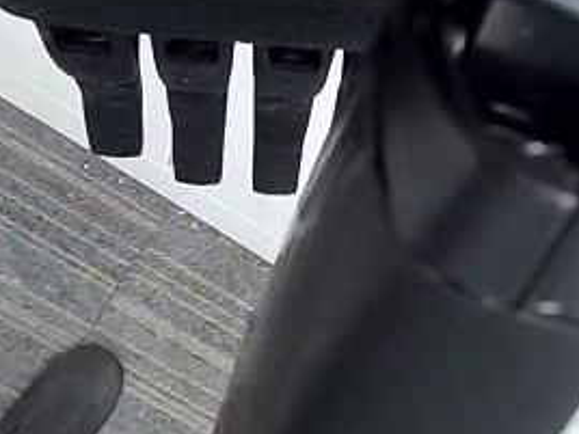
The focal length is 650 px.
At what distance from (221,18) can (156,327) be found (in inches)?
22.39

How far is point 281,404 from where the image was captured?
7.1 centimetres

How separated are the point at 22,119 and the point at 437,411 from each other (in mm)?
628

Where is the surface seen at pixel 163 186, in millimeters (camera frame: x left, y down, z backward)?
(118, -29, -616)

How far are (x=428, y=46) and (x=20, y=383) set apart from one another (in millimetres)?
612

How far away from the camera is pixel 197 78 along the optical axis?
125mm

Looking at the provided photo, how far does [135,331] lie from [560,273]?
1.948 ft

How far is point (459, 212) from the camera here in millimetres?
52

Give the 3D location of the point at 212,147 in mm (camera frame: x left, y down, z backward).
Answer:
(20, -18, -168)

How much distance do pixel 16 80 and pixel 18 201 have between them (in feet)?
0.386

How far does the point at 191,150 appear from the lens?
169mm

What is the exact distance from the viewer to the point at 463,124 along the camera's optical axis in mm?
52

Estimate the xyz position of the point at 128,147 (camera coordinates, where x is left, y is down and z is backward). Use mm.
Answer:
(39, -17, -157)

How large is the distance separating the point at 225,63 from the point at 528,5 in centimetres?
7.7

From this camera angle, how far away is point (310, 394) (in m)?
0.067

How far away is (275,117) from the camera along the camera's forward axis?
0.432 ft

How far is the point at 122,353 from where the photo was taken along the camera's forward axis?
60.8 cm

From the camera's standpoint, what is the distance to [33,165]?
0.616m
